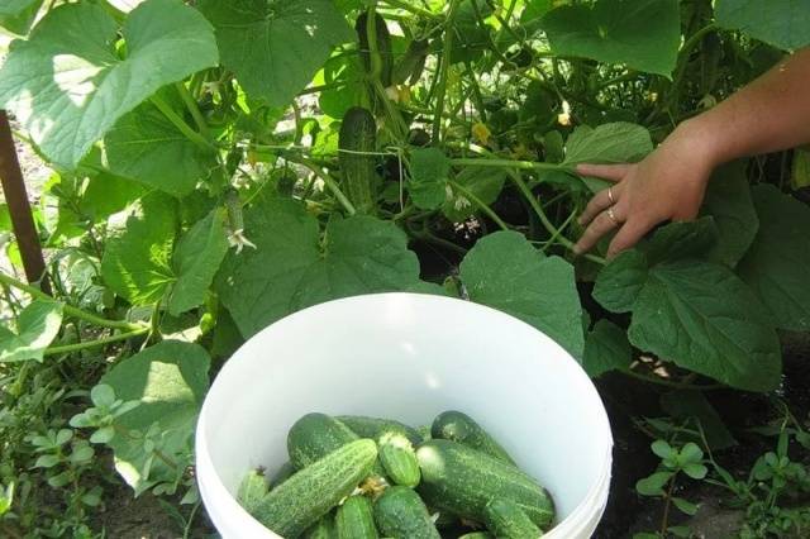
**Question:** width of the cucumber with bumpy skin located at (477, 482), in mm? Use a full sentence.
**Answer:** Side to side, the width of the cucumber with bumpy skin located at (477, 482) is about 54 mm.

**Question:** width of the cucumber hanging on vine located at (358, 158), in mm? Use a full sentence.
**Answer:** Side to side, the width of the cucumber hanging on vine located at (358, 158) is about 35 mm.

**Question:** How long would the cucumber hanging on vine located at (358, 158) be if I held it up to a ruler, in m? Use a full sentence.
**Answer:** In real life, the cucumber hanging on vine located at (358, 158) is about 0.106 m long.

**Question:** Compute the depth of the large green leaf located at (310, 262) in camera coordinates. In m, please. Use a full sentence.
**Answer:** The distance from the camera to the large green leaf located at (310, 262) is 1.260 m.

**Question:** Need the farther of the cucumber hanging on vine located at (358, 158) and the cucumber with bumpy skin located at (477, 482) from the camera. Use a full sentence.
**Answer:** Of the pair the cucumber hanging on vine located at (358, 158) and the cucumber with bumpy skin located at (477, 482), the one farther out is the cucumber hanging on vine.

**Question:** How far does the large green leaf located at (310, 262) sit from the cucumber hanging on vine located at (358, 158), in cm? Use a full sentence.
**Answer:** The distance from the cucumber hanging on vine located at (358, 158) to the large green leaf located at (310, 262) is 14.4 cm.

